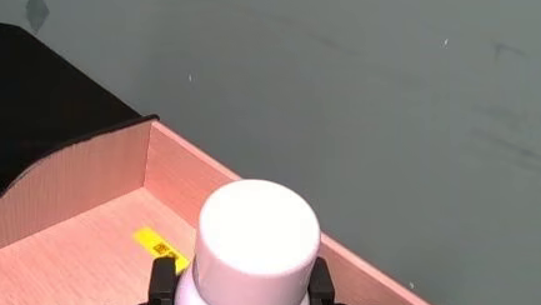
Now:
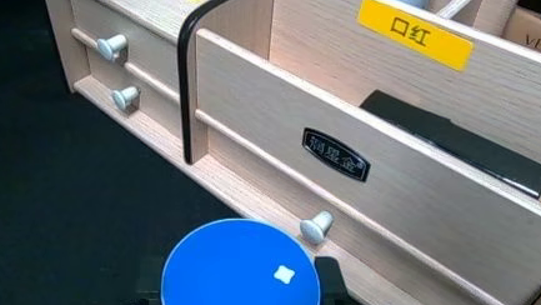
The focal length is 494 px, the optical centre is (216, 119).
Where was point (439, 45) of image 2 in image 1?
out of view
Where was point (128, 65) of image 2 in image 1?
out of view
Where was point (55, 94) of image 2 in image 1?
out of view
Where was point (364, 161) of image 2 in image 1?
out of view
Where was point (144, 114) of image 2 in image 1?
out of view
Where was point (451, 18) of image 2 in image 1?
out of view
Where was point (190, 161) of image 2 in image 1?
out of view
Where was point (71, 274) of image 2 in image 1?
out of view
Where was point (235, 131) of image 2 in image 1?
out of view
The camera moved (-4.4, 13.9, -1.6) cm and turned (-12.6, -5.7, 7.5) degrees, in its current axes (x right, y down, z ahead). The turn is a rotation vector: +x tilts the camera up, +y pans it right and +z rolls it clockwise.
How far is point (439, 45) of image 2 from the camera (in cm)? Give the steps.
Match in image 1: out of view, so can't triangulate
Estimated depth ≈ 19.9 cm
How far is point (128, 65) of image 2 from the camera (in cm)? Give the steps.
Match in image 1: out of view, so can't triangulate
Estimated depth ≈ 27.5 cm
